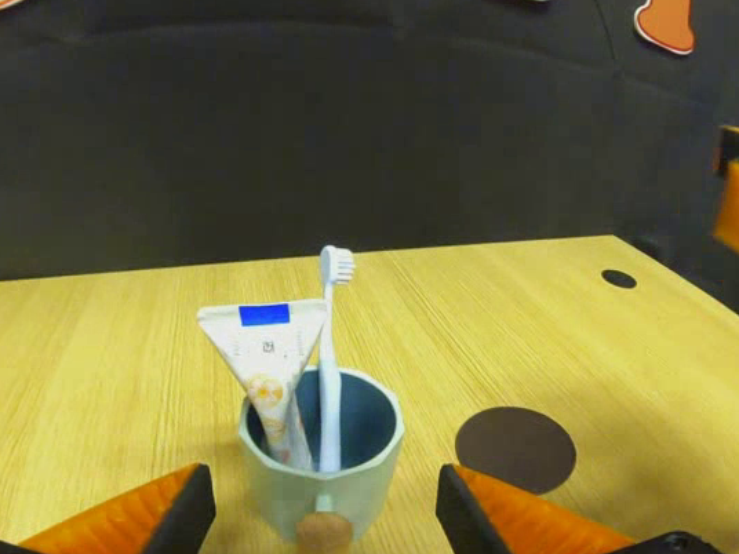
<question>Check: the toothpaste tube @ (266, 350) nearer than 27 centimeters to camera?
a: Yes
b: No</question>
<answer>a</answer>
<question>What's the depth of the dark round coaster @ (514, 448) in this frame?
a: 15.3 centimeters
b: 30.1 centimeters</question>
<answer>b</answer>
<question>Tell me the distance from the camera to the wooden table @ (65, 393).
a: 60.0 centimeters
b: 218.2 centimeters
c: 114.4 centimeters
d: 31.5 centimeters</question>
<answer>d</answer>
<question>Is pixel (647, 139) or is pixel (51, 178) the farther one from the camera?
a: pixel (51, 178)
b: pixel (647, 139)</question>
<answer>b</answer>
<question>Which is at less depth: pixel (389, 109) or pixel (182, 448)?
a: pixel (389, 109)
b: pixel (182, 448)</question>
<answer>b</answer>
<question>The dark round coaster @ (514, 448) from the toothpaste tube @ (266, 350), distance?
a: 114.0 centimeters
b: 23.9 centimeters
c: 11.0 centimeters
d: 52.2 centimeters</question>
<answer>b</answer>
<question>How far is the wooden table @ (65, 393) away from pixel (142, 408)?
a: 30.5 centimeters
b: 8.3 centimeters
c: 15.9 centimeters</question>
<answer>b</answer>
<question>Compare pixel (75, 31) with pixel (269, 313): which one is closer to the camera?
a: pixel (75, 31)
b: pixel (269, 313)</question>
<answer>b</answer>
